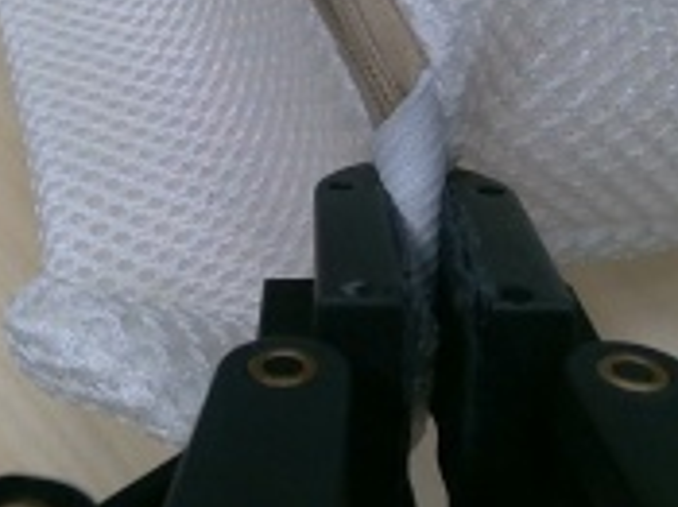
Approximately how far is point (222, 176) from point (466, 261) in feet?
0.225

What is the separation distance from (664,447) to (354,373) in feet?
0.085

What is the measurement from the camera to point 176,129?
0.487 feet

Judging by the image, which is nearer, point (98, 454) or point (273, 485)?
point (273, 485)

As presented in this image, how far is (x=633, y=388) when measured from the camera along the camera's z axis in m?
0.068

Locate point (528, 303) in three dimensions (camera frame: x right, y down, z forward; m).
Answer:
(0.016, 0.004, 0.073)

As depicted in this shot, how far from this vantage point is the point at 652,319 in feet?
0.498

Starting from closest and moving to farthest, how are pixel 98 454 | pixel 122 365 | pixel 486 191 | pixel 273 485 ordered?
1. pixel 273 485
2. pixel 486 191
3. pixel 122 365
4. pixel 98 454

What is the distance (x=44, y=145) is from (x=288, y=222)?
53 mm

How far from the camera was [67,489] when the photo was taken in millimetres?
64

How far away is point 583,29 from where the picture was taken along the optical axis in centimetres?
11.2

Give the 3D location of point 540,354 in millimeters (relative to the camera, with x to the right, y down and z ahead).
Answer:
(17, 8, 73)

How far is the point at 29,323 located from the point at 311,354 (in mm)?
68

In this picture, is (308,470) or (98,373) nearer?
(308,470)

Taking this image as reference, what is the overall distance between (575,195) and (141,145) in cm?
7.5

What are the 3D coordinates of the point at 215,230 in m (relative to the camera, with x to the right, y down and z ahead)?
(-0.020, -0.004, 0.135)

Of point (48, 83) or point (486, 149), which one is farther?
point (48, 83)

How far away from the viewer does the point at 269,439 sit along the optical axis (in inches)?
2.46

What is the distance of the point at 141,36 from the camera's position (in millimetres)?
161

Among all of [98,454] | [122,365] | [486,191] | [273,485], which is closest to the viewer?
[273,485]

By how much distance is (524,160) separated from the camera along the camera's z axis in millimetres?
111

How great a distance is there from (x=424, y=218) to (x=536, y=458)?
29 millimetres

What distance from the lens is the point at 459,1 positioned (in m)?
0.099
